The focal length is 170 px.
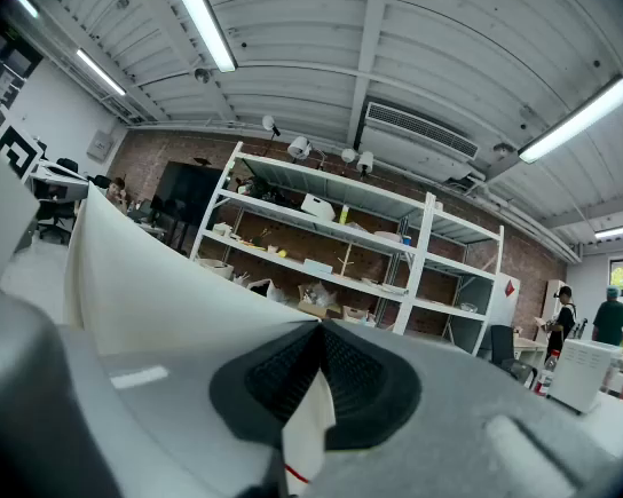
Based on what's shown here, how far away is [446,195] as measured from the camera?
191.7 centimetres

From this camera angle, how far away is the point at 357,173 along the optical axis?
2.06 meters

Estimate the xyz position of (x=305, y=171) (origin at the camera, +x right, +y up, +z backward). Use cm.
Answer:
(-6.2, 69.0, -144.4)

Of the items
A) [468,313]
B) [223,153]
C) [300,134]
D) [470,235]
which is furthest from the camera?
[223,153]

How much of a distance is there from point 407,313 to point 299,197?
1701mm

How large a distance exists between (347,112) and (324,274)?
6.118ft

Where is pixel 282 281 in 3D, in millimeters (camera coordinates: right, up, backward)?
(-351, -385, -2059)

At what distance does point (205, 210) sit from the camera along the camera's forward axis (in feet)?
5.70

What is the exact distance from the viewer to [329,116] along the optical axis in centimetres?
182.6

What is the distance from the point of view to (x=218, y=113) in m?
2.22

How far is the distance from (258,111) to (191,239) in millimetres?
2098

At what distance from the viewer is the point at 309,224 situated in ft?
6.17

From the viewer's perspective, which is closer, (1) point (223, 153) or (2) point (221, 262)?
(2) point (221, 262)

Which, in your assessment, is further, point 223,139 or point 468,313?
point 223,139

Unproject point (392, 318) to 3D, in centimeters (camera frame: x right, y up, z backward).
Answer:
(96.3, -86.1, -190.8)

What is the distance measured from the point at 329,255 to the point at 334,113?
5.775ft

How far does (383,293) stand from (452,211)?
1.71m

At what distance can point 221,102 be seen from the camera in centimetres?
188.0

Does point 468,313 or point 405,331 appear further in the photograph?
point 405,331

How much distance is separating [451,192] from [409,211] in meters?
0.96

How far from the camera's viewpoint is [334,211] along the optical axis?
2.05 metres

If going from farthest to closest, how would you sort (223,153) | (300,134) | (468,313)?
(223,153) > (300,134) > (468,313)

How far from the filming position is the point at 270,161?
1.48 metres
